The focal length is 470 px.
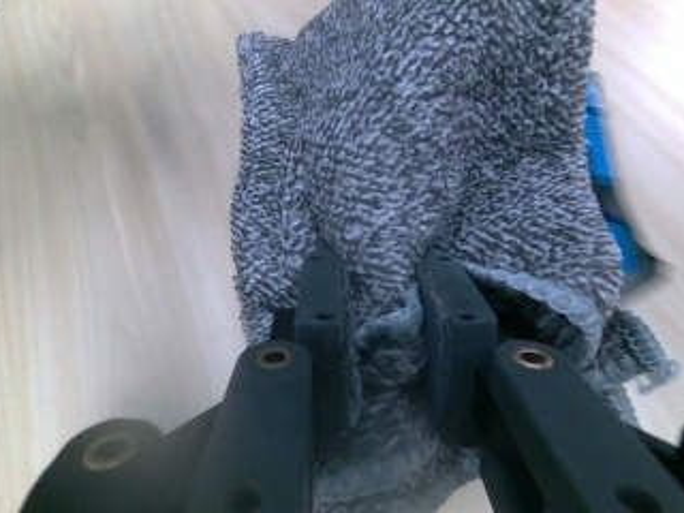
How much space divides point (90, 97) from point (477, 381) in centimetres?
34.8

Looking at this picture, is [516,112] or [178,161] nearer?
[516,112]

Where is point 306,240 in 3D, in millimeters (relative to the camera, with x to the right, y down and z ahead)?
(-7, -3, 92)

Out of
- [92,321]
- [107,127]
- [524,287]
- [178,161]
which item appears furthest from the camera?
[107,127]

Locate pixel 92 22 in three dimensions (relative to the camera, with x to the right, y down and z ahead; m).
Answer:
(-0.201, -0.189, 0.370)

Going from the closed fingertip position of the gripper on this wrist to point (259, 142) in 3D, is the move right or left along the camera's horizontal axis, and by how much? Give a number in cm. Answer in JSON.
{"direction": "left", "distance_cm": 2.6}

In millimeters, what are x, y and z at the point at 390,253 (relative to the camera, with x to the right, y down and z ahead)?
(8, -1, 80)

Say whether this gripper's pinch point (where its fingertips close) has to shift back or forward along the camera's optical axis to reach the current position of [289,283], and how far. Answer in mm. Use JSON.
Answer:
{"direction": "back", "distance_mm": 23}

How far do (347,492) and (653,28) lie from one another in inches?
12.13

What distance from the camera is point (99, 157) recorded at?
11.40 inches

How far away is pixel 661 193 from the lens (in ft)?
0.702

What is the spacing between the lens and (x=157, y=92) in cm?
31.1

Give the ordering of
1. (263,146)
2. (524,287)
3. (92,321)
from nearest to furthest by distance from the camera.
(524,287) < (263,146) < (92,321)

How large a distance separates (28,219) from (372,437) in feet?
0.916

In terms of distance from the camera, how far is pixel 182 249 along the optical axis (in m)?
0.244

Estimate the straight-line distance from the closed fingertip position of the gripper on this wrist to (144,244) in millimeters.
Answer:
179

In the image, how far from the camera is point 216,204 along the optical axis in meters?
0.254

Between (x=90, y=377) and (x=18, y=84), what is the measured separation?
0.855 ft

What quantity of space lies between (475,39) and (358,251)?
4.2 centimetres

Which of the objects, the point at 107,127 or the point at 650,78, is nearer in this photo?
the point at 650,78

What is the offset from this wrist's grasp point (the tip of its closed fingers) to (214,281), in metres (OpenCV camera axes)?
(-0.071, 0.006, 0.118)

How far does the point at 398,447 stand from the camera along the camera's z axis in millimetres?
79

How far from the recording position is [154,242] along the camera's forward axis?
0.817 feet

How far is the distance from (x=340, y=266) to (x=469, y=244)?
0.025 m

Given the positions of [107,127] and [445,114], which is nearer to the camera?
[445,114]

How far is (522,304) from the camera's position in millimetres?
76

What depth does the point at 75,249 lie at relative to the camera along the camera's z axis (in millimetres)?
256
